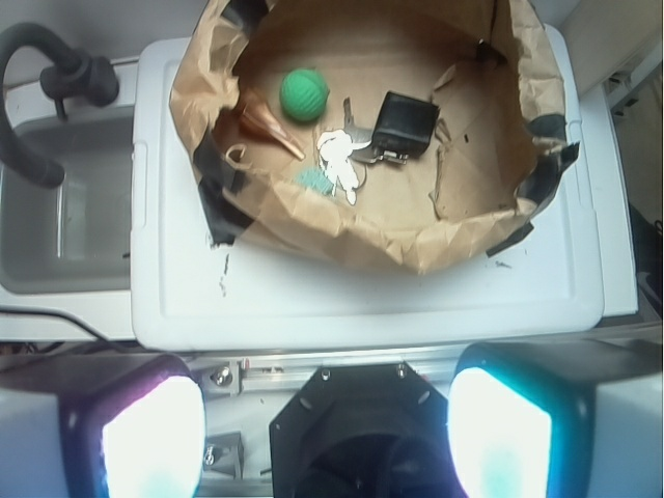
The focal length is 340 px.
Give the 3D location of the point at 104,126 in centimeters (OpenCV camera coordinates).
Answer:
(-23.9, -14.5, 37.2)

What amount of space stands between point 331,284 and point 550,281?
20.6cm

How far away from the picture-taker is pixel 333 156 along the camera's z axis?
0.308 meters

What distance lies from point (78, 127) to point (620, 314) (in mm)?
610

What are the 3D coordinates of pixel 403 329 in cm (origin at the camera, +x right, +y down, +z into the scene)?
(7.9, 6.8, 30.8)

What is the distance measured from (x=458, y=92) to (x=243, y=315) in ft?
0.935

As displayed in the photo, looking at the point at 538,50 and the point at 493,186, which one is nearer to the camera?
the point at 538,50

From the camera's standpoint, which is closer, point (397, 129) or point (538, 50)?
point (538, 50)

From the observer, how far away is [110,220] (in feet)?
1.239

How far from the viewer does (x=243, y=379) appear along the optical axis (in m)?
0.319

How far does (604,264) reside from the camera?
313mm

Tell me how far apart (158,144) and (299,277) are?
192 mm

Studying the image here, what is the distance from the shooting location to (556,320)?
12.03 inches

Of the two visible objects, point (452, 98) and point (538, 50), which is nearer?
point (538, 50)

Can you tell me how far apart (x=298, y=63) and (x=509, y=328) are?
0.317m

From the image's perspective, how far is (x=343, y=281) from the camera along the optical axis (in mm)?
313

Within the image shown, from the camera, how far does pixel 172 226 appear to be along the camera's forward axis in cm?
32.5

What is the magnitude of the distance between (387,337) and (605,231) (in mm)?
241

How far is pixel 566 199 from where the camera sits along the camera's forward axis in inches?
12.45

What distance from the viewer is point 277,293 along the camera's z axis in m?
0.315

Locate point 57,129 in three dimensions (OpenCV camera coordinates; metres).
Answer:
(-0.301, -0.146, 0.376)
